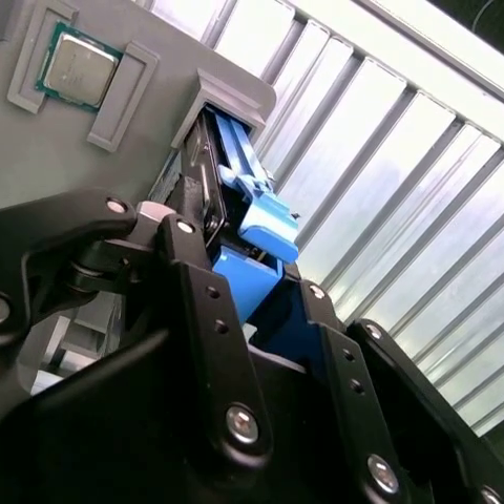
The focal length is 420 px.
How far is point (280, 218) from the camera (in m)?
0.119
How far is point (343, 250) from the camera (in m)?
0.300
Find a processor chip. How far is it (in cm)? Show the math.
Position in the image: (79, 67)
Opposite edges: (46, 56), (112, 79)
Size in the image = sqrt((112 - 46)**2 + (79 - 56)**2) = 70 px
Actual size ~ 3.5 cm
Distance from the camera = focal length * actual size / size in the image = 420 * 3.5 / 70 = 21.0 cm
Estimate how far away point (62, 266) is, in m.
0.102
